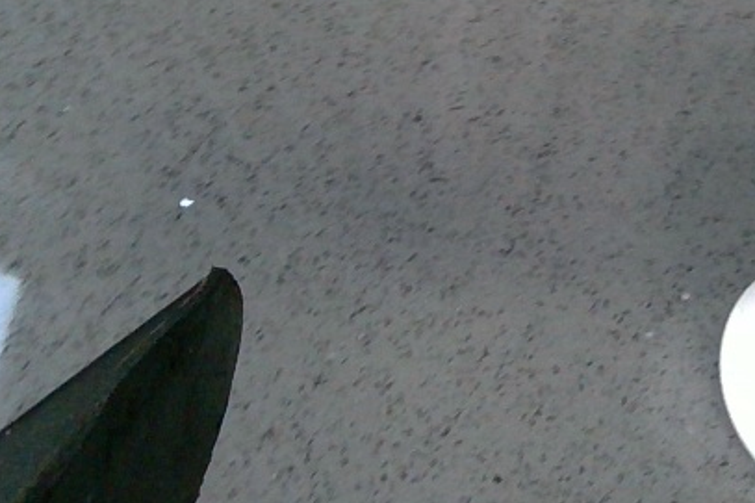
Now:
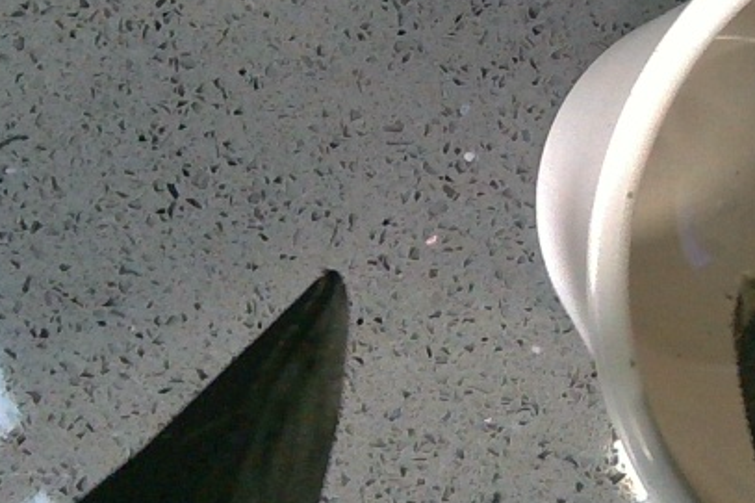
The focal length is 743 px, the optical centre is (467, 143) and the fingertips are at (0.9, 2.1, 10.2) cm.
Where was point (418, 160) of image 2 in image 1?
[656, 285]
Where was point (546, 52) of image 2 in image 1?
[748, 257]
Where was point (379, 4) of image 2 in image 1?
[662, 194]
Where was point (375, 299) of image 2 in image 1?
[604, 354]
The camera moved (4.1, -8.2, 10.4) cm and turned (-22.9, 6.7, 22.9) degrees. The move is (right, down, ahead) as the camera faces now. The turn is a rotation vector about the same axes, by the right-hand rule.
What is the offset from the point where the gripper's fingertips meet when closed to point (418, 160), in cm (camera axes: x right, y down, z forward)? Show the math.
Same point in image 1: (656, 285)
Lens distortion: small
With the camera's turn undone = (656, 285) rotated by (22.9, -6.7, -22.9) degrees = (551, -77)
Shift in y = -77 - 160 = -237 px
Pixels from centre = -77 - 143 = -220 px
Depth = (focal length * move down - pixels from centre * move ahead) / shift = (743 * (-8.2) - (-220) * 10.4) / (-237) = (-6092.6 - (-2288)) / (-237) = -3804.6 / (-237) = 16.1 cm
Right of the camera = (x - centre x) * depth / focal length = (418 - 467) * 16.1 / 743 = -1.1 cm
Down from the camera = (y - centre y) * depth / focal length = (160 - 143) * 16.1 / 743 = 0.4 cm
Offset = (right, down, depth) - fingertips = (-1.1, 0.4, 16.1) - (0.9, 2.1, 10.2) = (-2.0, -1.7, 5.9) cm
Would the fingertips close on that exact spot? no
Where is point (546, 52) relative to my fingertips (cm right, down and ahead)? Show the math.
Same point in image 1: (748, 257)
Lens distortion: small
With the camera's turn undone = (748, 257) rotated by (22.9, -6.7, -22.9) degrees = (627, -140)
Shift in y = -140 - 52 = -192 px
Pixels from centre = -140 - 143 = -283 px
Depth = (focal length * move down - pixels from centre * move ahead) / shift = (743 * (-8.2) - (-283) * 10.4) / (-192) = (-6092.6 - (-2943.2)) / (-192) = -3149.4 / (-192) = 16.4 cm
Right of the camera = (x - centre x) * depth / focal length = (546 - 467) * 16.4 / 743 = 1.7 cm
Down from the camera = (y - centre y) * depth / focal length = (52 - 143) * 16.4 / 743 = -2.0 cm
Offset = (right, down, depth) - fingertips = (1.7, -2.0, 16.4) - (0.9, 2.1, 10.2) = (0.8, -4.1, 6.2) cm
Would the fingertips close on that exact spot? no
